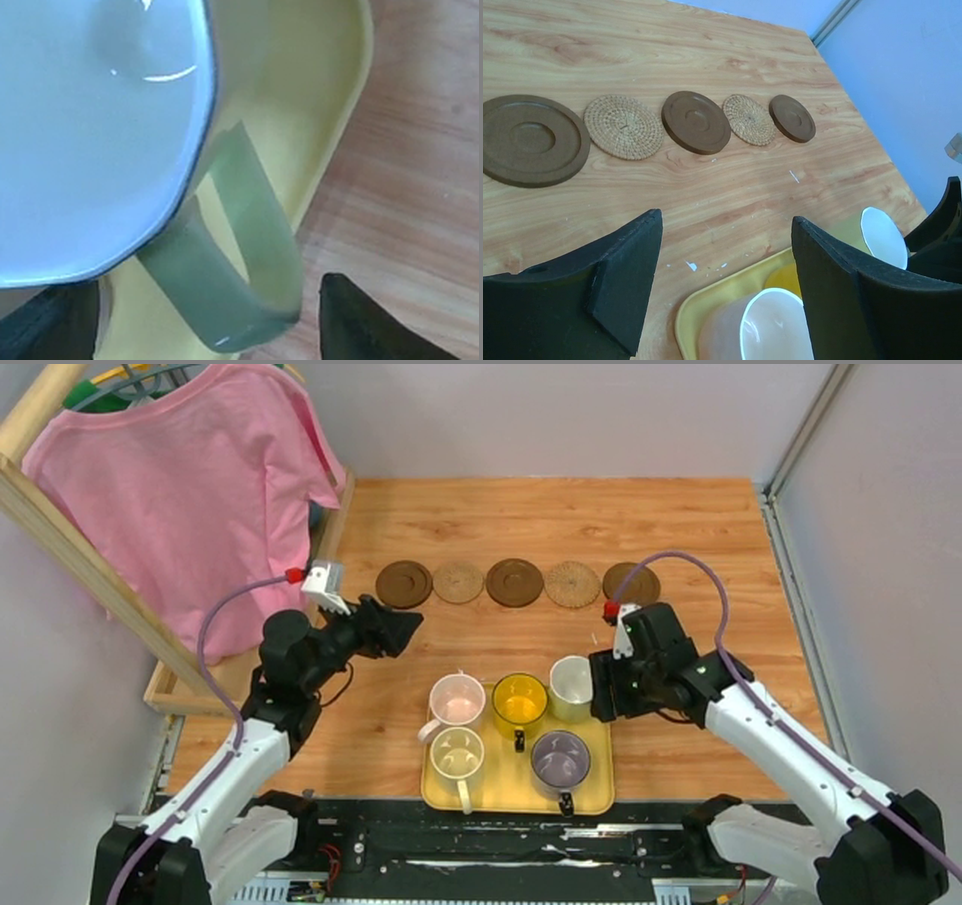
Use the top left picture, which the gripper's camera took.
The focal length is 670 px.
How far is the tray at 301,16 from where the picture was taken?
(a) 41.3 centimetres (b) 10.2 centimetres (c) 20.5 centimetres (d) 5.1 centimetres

(c)

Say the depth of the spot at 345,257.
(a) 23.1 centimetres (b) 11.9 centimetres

(a)

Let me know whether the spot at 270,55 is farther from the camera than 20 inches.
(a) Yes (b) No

(b)

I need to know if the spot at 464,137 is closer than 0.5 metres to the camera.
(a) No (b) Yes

(b)

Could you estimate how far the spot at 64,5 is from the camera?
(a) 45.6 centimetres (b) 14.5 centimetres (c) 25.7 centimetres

(b)

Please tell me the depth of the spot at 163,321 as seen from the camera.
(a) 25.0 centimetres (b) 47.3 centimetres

(a)

